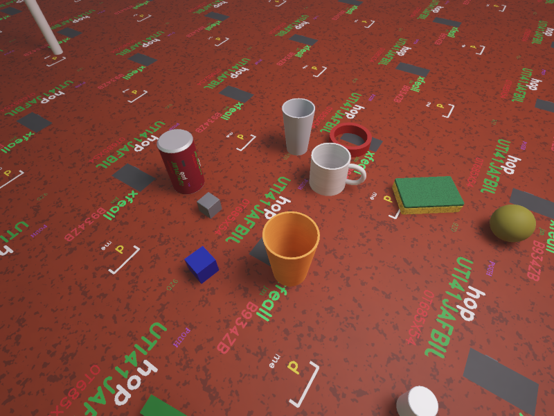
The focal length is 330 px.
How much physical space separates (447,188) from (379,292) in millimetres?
264

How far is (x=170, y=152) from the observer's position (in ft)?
1.925

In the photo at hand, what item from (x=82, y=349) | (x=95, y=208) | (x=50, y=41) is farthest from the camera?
(x=50, y=41)

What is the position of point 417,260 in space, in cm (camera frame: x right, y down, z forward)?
(24.6, 9.2, 57.6)

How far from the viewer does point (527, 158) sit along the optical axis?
729 mm

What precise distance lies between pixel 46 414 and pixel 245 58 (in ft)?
3.186

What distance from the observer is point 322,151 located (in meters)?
0.671

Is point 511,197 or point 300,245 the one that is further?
point 511,197

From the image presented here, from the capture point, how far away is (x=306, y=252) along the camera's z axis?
54.6 cm

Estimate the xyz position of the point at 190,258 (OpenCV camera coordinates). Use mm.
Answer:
(-144, 83, 545)

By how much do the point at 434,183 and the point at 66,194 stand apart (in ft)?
2.478

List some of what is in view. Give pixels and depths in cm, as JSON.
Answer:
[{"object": "cup", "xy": [298, 125], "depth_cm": 67.2}, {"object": "mug", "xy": [332, 177], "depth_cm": 63.0}, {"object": "cylinder", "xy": [417, 403], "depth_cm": 39.5}, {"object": "can", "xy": [181, 161], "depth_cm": 60.6}]

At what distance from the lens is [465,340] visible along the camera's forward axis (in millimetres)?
492

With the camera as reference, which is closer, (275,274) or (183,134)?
(275,274)

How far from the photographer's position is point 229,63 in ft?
3.314

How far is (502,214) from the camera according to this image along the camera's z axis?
568 mm

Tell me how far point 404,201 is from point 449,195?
0.294ft

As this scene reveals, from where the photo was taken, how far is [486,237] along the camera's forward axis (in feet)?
1.978
